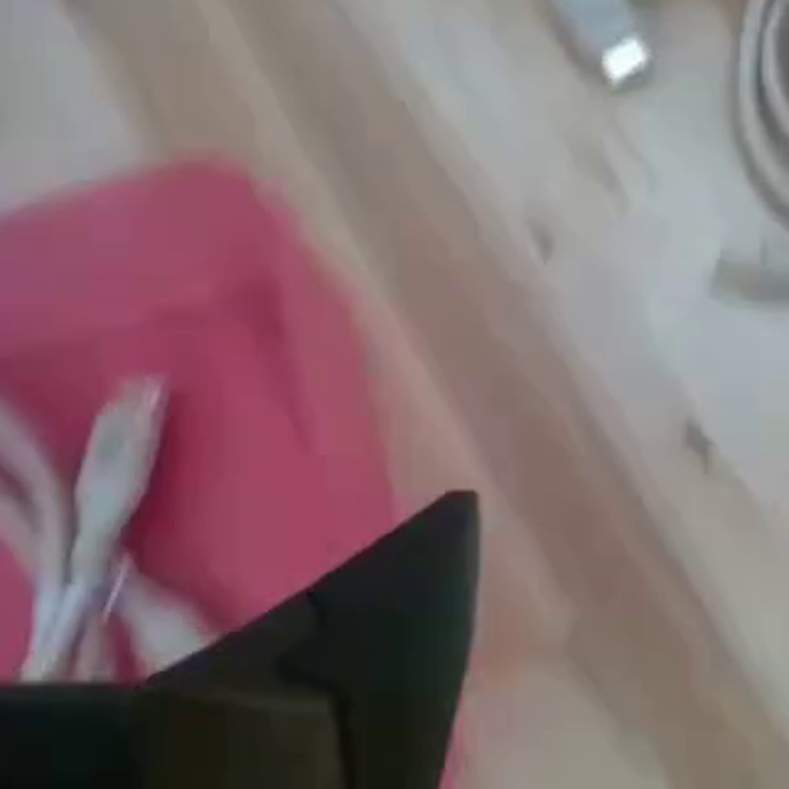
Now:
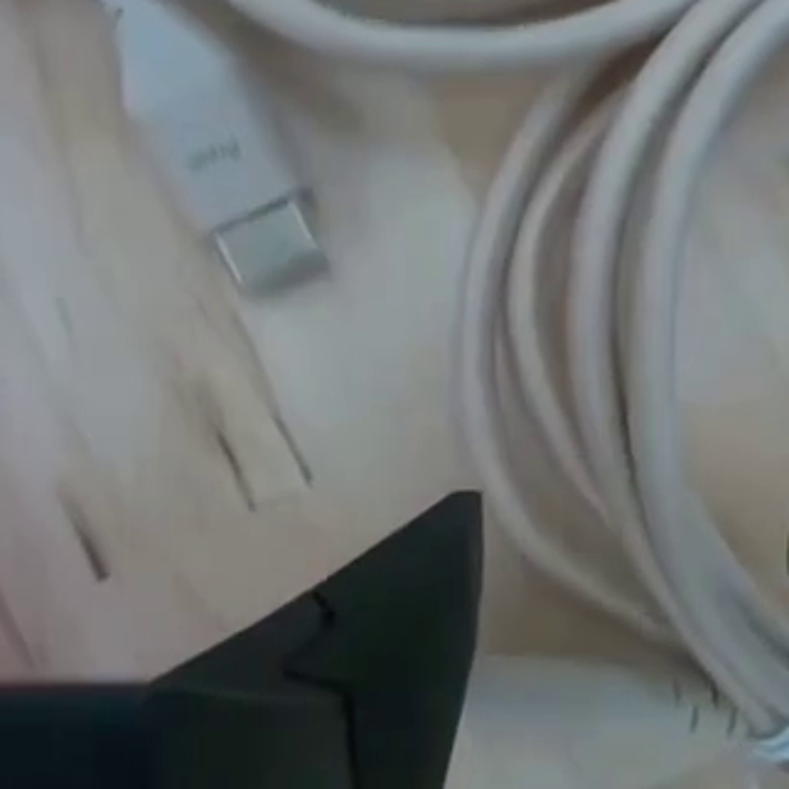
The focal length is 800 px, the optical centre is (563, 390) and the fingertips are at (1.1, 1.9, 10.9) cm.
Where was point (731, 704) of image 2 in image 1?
out of view
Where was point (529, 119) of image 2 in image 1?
out of view
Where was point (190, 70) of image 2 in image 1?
out of view
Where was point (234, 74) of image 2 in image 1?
out of view
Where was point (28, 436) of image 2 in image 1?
[504, 188]
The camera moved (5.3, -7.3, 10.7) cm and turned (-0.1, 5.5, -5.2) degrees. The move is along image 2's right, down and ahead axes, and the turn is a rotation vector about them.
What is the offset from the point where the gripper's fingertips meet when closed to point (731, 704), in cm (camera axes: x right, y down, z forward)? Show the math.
Same point in image 1: out of view, so can't triangulate
Depth ≈ 12.6 cm
Right of the camera = (x - centre x) × depth / focal length = (731 - 563) × 12.6 / 800 = 2.6 cm
Down from the camera = (y - centre y) × depth / focal length = (704 - 390) × 12.6 / 800 = 4.9 cm
From the fingertips = (right, down, depth) - fingertips = (2.6, 4.9, 12.6) - (1.1, 1.9, 10.9) = (1.5, 3.0, 1.7) cm
Between the fingers? no
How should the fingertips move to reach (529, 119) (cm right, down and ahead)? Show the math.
Same point in image 1: out of view, so can't triangulate
Depth ≈ 12.7 cm
Right of the camera = (x - centre x) × depth / focal length = (529 - 563) × 12.7 / 800 = -0.5 cm
Down from the camera = (y - centre y) × depth / focal length = (119 - 390) × 12.7 / 800 = -4.3 cm
From the fingertips = (right, down, depth) - fingertips = (-0.5, -4.3, 12.7) - (1.1, 1.9, 10.9) = (-1.6, -6.2, 1.8) cm
Between the fingers? no
